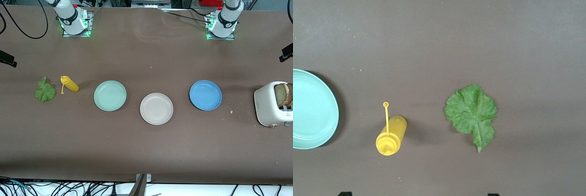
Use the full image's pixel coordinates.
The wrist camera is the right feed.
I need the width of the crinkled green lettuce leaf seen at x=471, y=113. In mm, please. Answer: 144 mm
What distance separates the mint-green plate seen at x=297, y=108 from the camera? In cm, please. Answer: 56.7 cm
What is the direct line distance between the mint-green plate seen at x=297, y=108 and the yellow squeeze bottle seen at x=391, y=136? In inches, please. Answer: 11.7 in
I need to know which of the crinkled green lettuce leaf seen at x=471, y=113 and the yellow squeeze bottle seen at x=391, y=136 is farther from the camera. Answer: the crinkled green lettuce leaf
